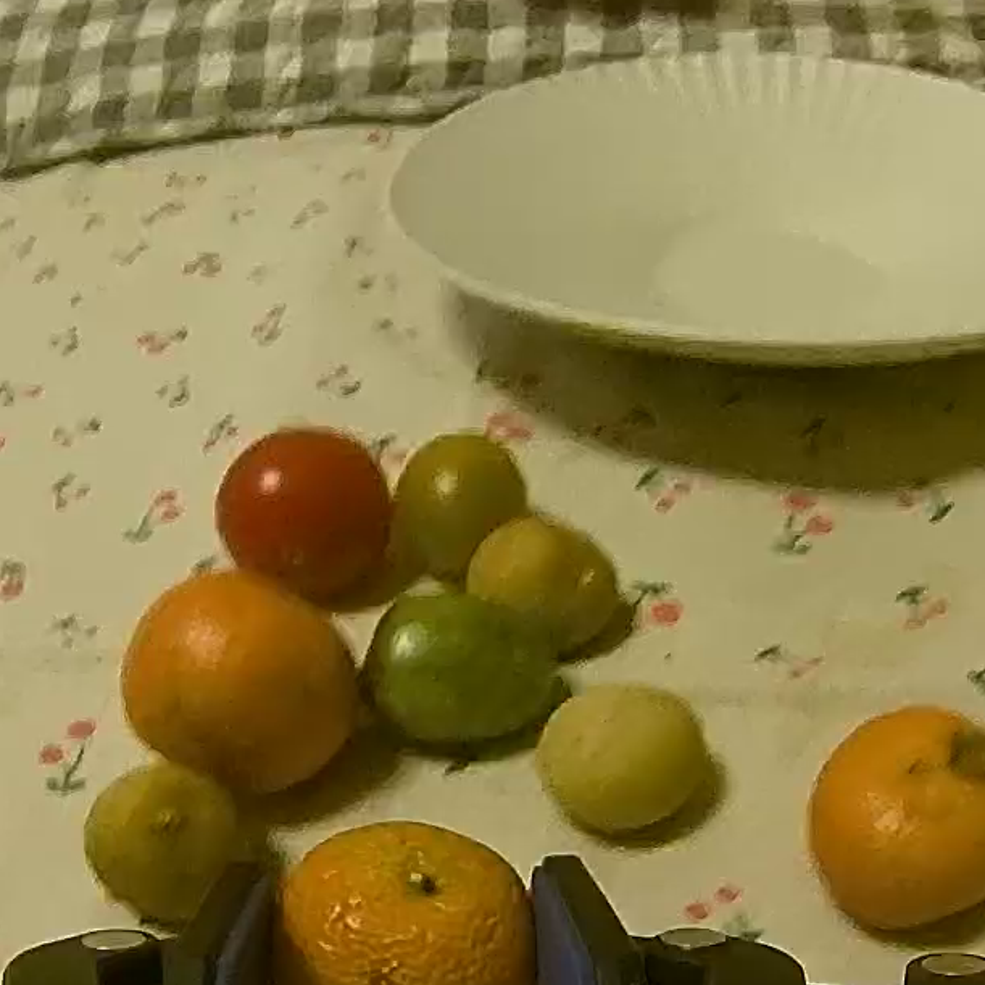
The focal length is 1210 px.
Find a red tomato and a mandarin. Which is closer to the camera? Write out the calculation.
Red tomato: at (303, 513), depth: about 24.2 cm
Mandarin: at (408, 937), depth: about 12.5 cm
Compare the depths: 12.5 < 24.2
Answer: mandarin
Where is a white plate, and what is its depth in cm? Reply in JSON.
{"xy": [779, 74], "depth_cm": 37.1}
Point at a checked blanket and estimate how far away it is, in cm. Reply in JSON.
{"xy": [247, 18], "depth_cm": 47.0}
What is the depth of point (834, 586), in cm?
23.5
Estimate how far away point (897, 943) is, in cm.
17.1
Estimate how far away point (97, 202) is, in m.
0.46
